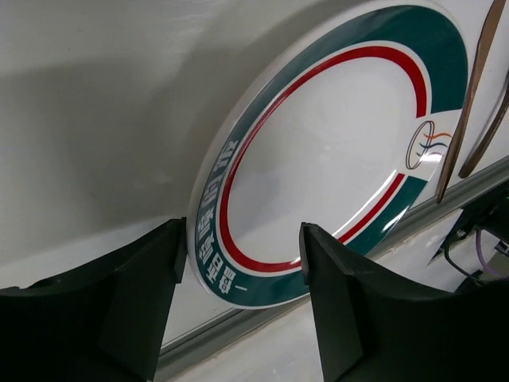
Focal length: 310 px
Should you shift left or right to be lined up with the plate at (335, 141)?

Right

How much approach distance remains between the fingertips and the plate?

About 2.4 in

